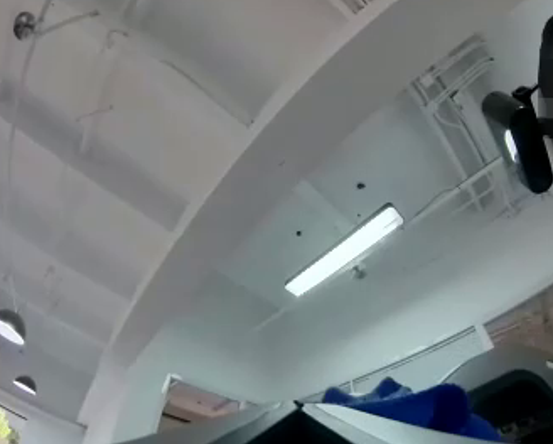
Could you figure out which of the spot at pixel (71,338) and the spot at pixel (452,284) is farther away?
spot at pixel (71,338)
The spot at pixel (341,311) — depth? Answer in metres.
2.90
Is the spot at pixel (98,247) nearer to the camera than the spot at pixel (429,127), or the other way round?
spot at pixel (429,127)
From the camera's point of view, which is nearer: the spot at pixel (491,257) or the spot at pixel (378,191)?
spot at pixel (491,257)
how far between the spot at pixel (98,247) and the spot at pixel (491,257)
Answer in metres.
4.01
